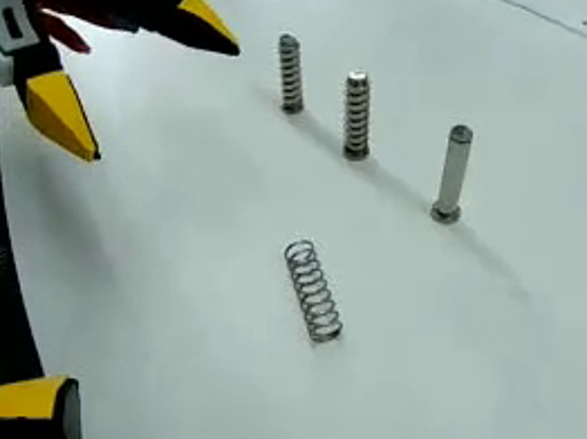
> Of the two, the surface at (574, 99) and the surface at (41, 415), which is closest to the camera?
surface at (41, 415)
> What distance is the surface at (341, 21) from the camera at? (in inches) Round it.
18
> How far away from the viewer does the surface at (563, 209) sit? (in inches) Round it.
10
> Verify: the surface at (350, 7) has smaller depth from the camera than the surface at (164, 166).
no
> For this image, is the surface at (361, 415) less than 20 inches away from the camera?
yes
